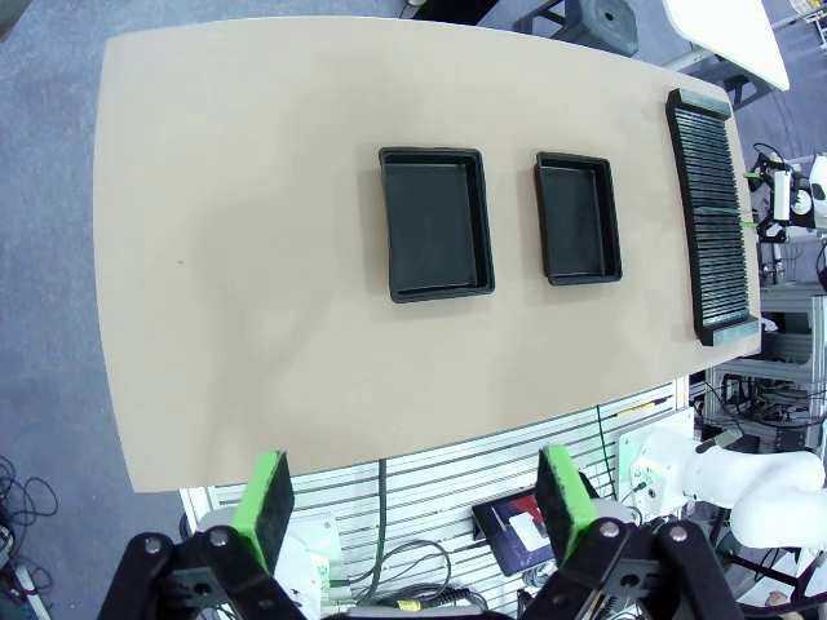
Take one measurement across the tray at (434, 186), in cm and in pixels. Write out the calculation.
Physical span ≈ 12.7 cm
Edge pixels: (388, 225), (486, 216)
Apparent span = √((486 - 388)² + (225 - 216)²) = 98 px
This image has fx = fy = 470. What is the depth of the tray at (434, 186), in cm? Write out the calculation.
Distance = focal length · physical span / apparent span = 470 · 12.7 / 98 = 60.9 cm
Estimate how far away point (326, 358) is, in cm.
55.6
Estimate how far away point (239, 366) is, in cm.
52.3
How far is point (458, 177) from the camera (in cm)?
60.1
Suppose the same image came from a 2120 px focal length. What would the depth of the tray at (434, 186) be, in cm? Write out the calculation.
Distance = focal length · physical span / apparent span = 2120 · 12.7 / 98 = 274.7 cm
